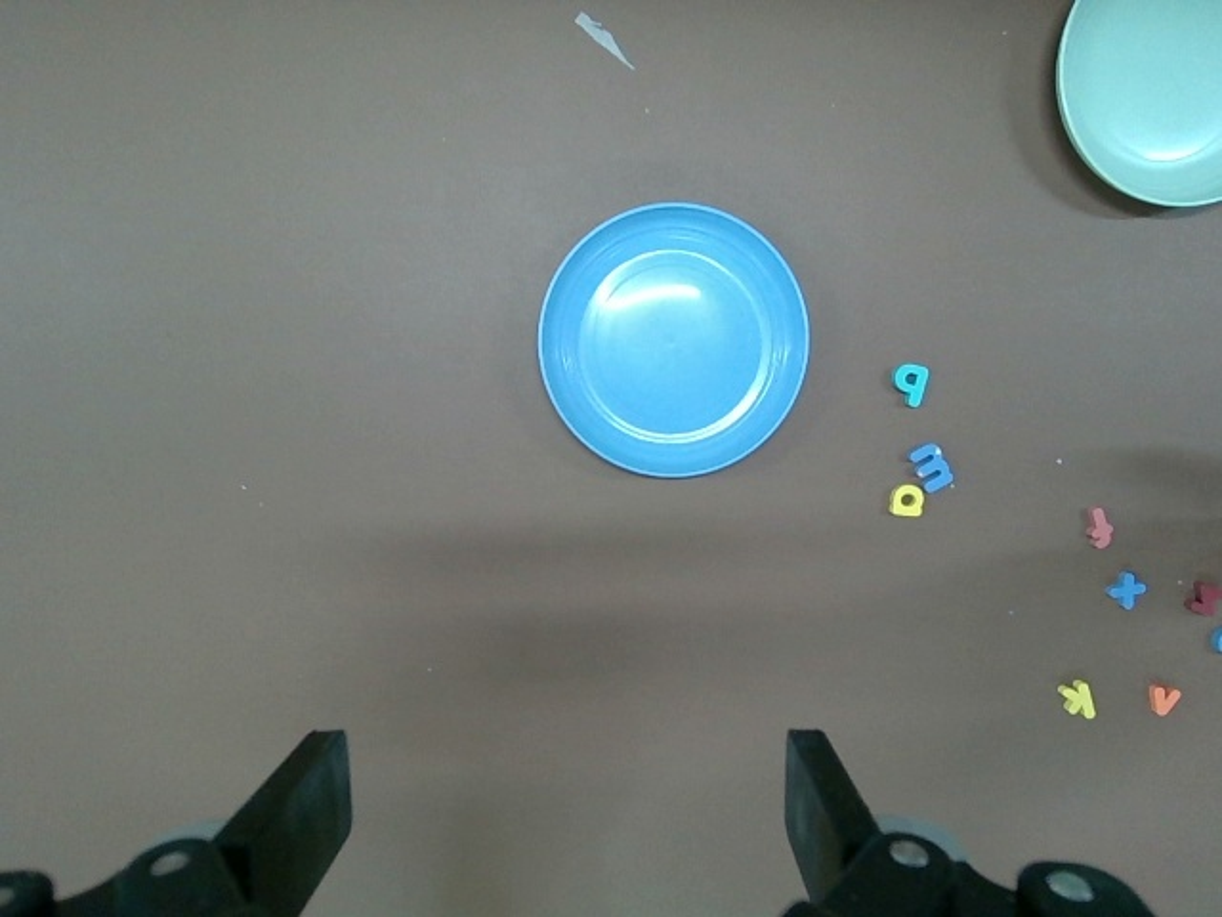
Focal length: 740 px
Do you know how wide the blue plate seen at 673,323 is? 19.7 cm.
